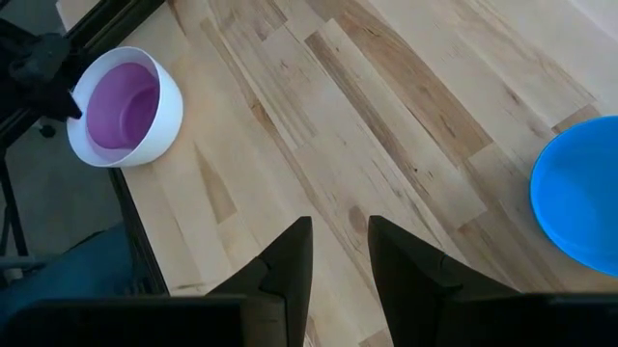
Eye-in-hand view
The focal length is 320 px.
For a 10 cm opening, is the white bowl at pixel (x=99, y=157) narrow enough?
Answer:
Nope
How far apart, point to point, are the white bowl at pixel (x=99, y=157) and the blue bowl at pixel (x=574, y=181)? Measure in centimetres. Use a full sentence.
Answer:
Between the white bowl at pixel (x=99, y=157) and the blue bowl at pixel (x=574, y=181), the distance is 52.7 cm.
